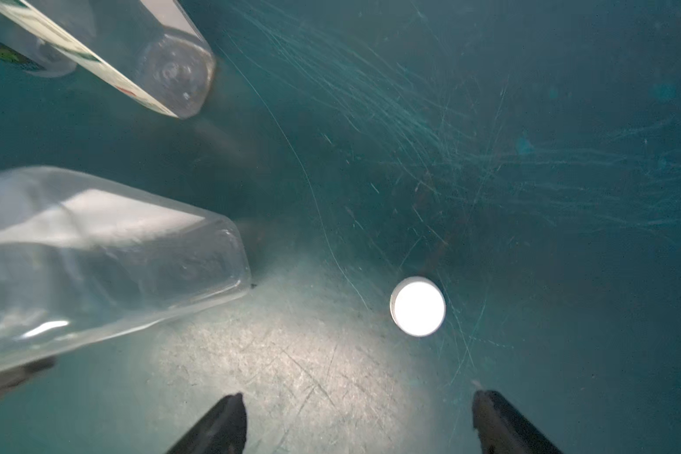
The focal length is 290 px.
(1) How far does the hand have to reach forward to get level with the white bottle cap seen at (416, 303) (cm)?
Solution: 11.7 cm
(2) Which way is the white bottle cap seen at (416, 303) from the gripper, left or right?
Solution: right
